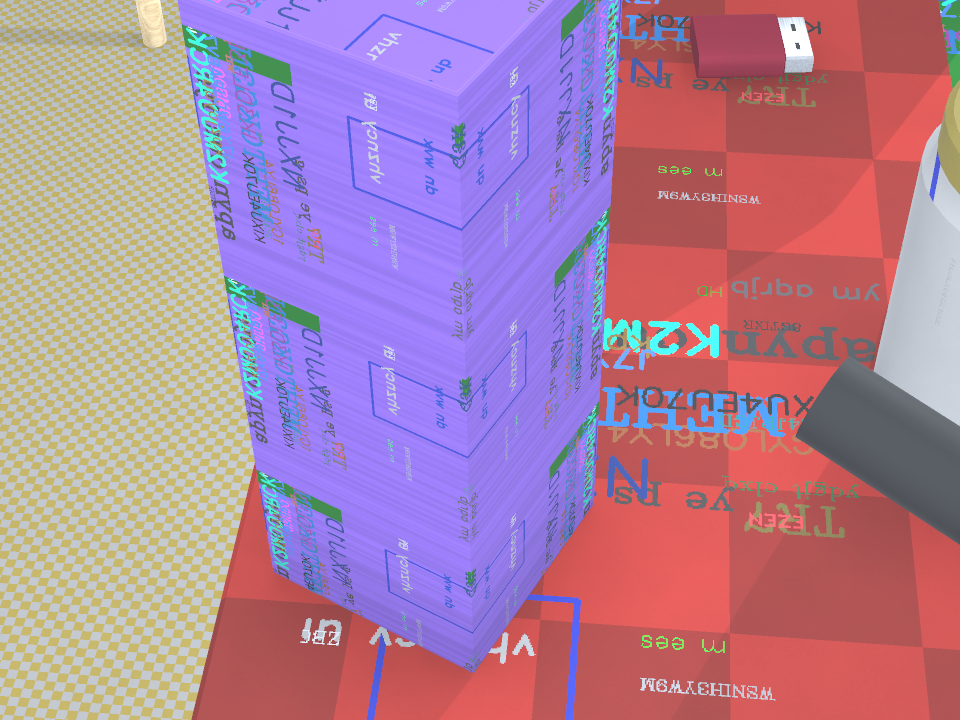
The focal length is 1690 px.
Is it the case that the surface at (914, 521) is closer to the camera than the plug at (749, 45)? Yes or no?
yes
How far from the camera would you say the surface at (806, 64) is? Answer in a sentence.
The camera is 0.674m from the surface at (806, 64).
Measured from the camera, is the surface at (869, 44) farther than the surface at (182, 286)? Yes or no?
no
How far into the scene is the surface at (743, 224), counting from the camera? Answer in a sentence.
The surface at (743, 224) sits about 0.618m away.
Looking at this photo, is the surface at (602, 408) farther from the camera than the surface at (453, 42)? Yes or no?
yes
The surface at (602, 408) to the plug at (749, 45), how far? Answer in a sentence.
They're about 0.197m apart.
